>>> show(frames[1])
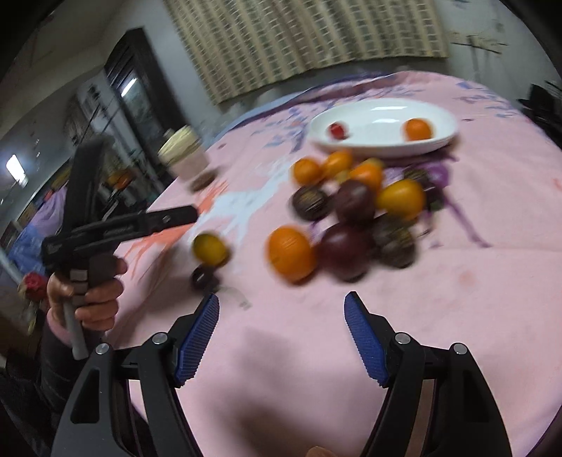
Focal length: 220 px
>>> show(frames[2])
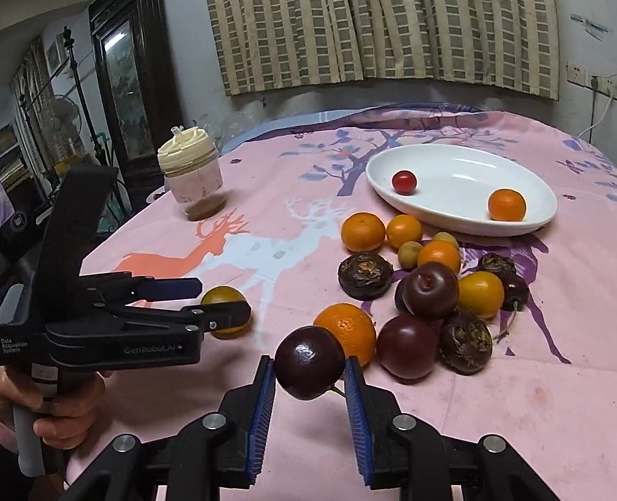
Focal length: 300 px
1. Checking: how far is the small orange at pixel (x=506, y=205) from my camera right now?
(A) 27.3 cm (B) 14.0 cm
A
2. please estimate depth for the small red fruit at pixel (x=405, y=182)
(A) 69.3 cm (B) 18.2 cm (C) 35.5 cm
C
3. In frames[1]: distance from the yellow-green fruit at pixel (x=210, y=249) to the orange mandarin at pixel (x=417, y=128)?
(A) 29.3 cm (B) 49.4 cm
A
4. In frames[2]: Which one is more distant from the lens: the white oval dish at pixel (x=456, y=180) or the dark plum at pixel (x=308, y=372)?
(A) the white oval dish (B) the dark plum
A
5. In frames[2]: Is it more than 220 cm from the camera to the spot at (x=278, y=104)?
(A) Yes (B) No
B
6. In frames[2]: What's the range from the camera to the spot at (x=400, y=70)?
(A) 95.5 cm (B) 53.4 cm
A
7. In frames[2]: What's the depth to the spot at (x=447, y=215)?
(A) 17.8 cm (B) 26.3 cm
B
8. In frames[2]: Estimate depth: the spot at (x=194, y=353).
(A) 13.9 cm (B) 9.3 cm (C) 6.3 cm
A
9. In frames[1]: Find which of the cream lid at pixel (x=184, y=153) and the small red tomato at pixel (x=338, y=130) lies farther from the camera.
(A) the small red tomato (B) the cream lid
B
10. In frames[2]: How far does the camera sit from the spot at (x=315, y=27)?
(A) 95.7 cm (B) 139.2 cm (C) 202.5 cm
A
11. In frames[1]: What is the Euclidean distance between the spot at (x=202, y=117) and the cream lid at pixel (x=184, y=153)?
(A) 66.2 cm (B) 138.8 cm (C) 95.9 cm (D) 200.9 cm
B
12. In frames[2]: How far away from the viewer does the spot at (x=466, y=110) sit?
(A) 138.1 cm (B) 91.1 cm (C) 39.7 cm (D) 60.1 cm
D
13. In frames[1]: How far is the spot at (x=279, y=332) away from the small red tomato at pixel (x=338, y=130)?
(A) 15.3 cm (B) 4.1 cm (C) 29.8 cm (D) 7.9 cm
C
